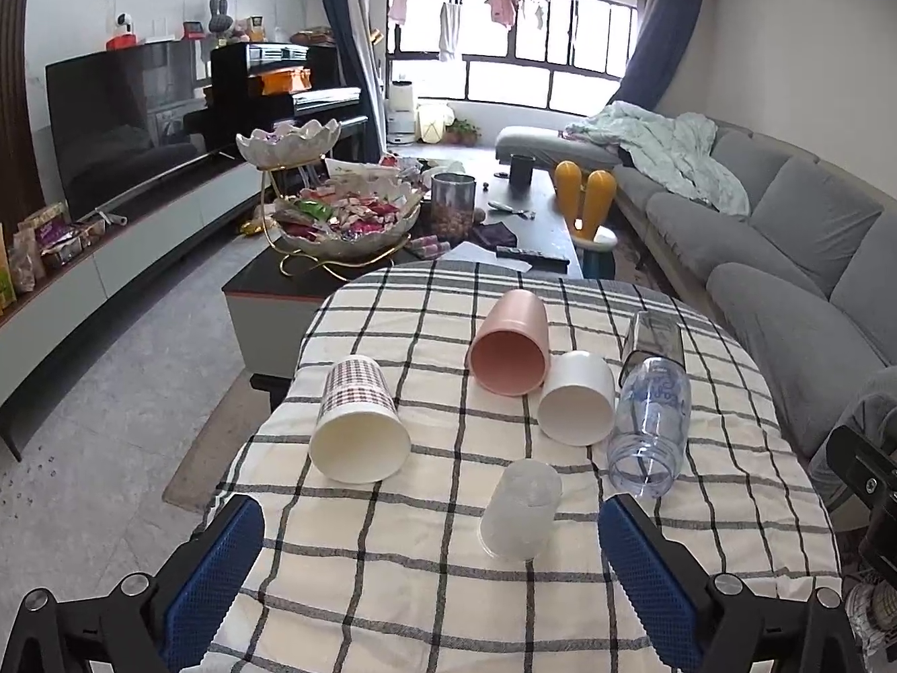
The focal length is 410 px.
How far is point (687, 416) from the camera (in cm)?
29.8
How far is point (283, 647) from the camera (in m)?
0.210
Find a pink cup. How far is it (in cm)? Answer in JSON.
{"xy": [508, 354], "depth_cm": 37.8}
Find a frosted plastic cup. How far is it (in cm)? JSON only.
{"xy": [516, 524], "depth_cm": 24.7}
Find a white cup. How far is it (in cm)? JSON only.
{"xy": [575, 412], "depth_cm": 32.5}
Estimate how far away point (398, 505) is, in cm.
29.9
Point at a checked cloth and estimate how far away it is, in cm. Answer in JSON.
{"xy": [407, 655], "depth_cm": 21.4}
